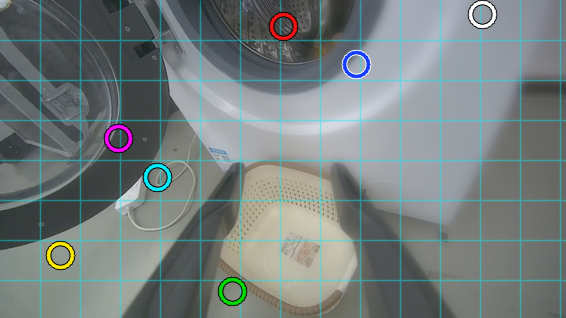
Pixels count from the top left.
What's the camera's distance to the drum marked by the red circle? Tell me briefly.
Somewhere near 646 millimeters.
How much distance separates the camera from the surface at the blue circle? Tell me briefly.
About 292 millimeters from the camera.
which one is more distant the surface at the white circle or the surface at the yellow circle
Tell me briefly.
Probably the surface at the yellow circle.
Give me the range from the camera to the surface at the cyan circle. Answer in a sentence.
I'd estimate 857 millimeters.
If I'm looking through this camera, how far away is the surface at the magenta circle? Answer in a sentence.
I'd say 404 millimeters.
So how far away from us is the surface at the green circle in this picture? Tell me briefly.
Looks like 477 millimeters.
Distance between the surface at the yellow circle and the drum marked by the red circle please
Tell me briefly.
Close to 1062 millimeters.
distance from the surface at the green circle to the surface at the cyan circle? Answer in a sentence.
It comes to 584 millimeters.
